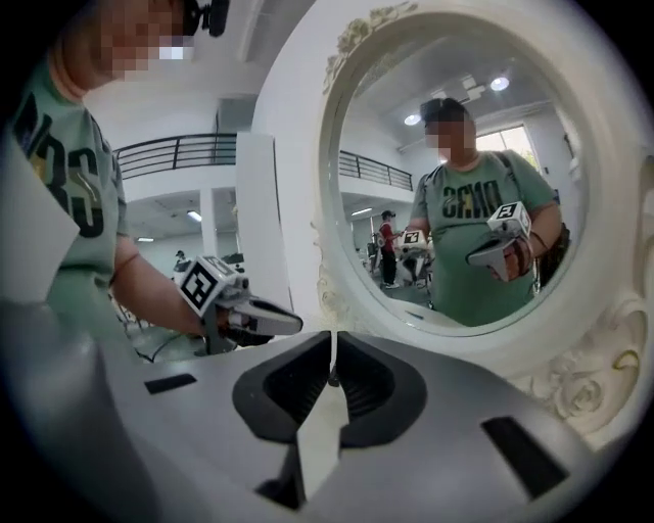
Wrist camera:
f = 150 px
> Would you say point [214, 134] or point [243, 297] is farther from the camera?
point [214, 134]
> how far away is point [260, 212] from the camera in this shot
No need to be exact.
89cm
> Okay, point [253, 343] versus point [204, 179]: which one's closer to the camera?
point [253, 343]
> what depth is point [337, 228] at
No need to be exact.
40cm
